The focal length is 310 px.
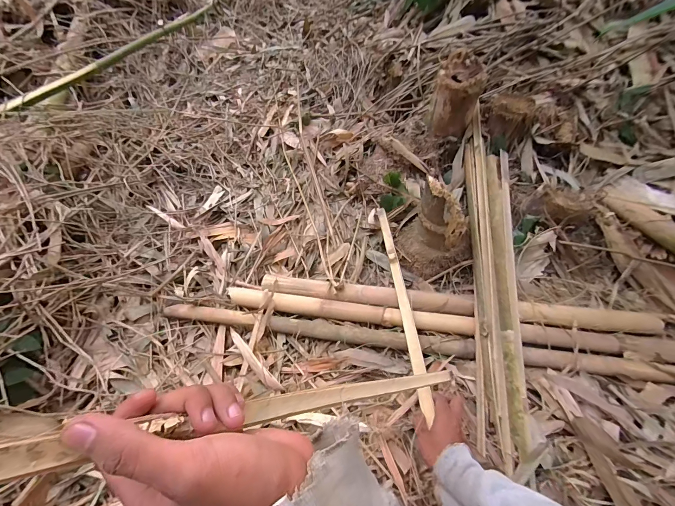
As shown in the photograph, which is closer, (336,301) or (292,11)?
(336,301)

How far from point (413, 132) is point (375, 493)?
0.974m

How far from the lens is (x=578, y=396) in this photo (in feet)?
2.052

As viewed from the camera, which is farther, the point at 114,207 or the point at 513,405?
the point at 114,207

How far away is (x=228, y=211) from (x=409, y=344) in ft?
2.357

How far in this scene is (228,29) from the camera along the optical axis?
191.5cm

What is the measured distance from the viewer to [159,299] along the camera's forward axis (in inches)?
32.63

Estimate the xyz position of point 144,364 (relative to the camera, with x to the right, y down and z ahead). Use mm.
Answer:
(-450, 260, 745)

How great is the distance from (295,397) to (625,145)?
1.154m

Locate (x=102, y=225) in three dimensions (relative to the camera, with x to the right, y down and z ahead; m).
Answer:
(-0.704, -0.083, 0.944)

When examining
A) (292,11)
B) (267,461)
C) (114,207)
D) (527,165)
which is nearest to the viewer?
(267,461)

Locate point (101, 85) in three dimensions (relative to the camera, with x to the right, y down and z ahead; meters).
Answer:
(-1.110, -0.789, 1.461)

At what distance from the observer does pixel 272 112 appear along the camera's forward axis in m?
1.343

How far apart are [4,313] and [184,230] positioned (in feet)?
1.422

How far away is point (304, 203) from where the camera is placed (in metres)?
0.998

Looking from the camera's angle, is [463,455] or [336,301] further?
[336,301]

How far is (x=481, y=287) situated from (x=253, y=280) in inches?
23.62

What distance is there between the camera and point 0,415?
1.784ft

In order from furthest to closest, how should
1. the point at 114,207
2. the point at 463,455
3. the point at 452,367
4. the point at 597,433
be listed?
1. the point at 114,207
2. the point at 452,367
3. the point at 597,433
4. the point at 463,455

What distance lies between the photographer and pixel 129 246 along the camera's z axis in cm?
90.1

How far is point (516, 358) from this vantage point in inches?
25.29

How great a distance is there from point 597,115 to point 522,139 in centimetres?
26.6

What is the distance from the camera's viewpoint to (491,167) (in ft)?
2.901
